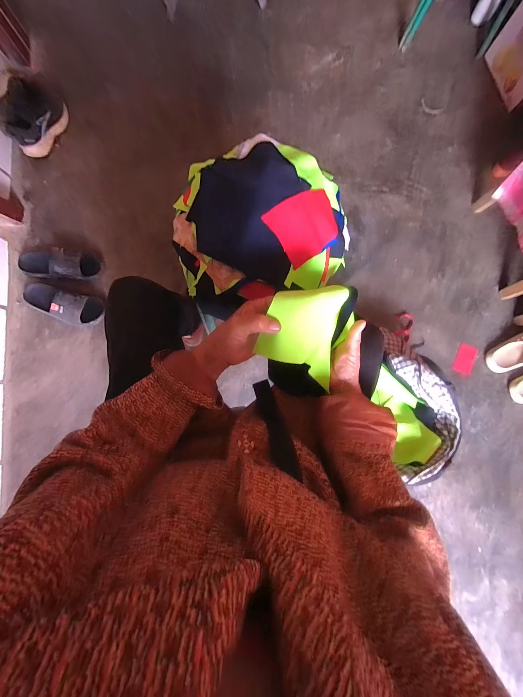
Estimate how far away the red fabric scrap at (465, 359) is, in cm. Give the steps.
Opposite edges: (470, 345), (460, 374)
True span parallel to the image plane ≈ 10.7 cm
Apparent span = sqrt((470 - 460)^2 + (374 - 345)^2) = 31 px
Focal length ≈ 250 px
Depth = focal length * true span / apparent span = 250 * 10.7 / 31 = 86.3 cm
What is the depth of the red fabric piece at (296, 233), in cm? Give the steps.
Opposite edges: (269, 230), (325, 193)
True span parallel to the image plane ≈ 10.9 cm
Apparent span = sqrt((325 - 269)^2 + (230 - 193)^2) = 67 px
Depth = focal length * true span / apparent span = 250 * 10.9 / 67 = 40.7 cm
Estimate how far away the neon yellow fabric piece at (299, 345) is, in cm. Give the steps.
Opposite edges: (353, 288), (319, 385)
True span parallel to the image plane ≈ 14.8 cm
Apparent span = sqrt((353 - 319)^2 + (385 - 288)^2) = 103 px
Depth = focal length * true span / apparent span = 250 * 14.8 / 103 = 35.9 cm
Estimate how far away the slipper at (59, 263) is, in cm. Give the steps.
Opposite edges: (17, 261), (102, 265)
True span parallel to the image plane ≈ 28.5 cm
Apparent span = sqrt((102 - 17)^2 + (265 - 261)^2) = 85 px
Depth = focal length * true span / apparent span = 250 * 28.5 / 85 = 83.8 cm
